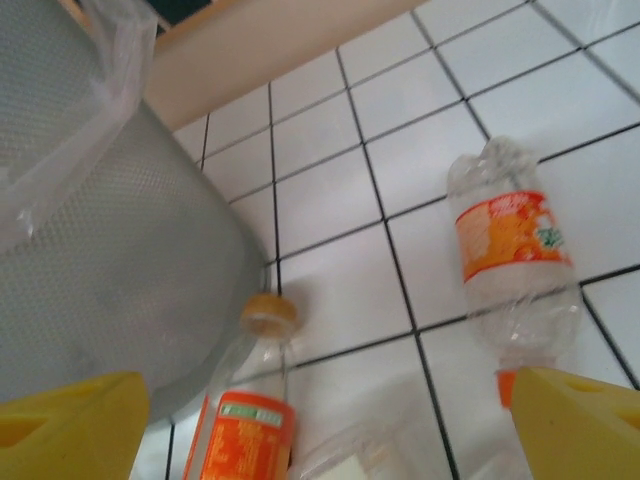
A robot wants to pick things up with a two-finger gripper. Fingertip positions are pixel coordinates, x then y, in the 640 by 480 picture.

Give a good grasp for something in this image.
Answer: [[442, 276], [580, 242]]

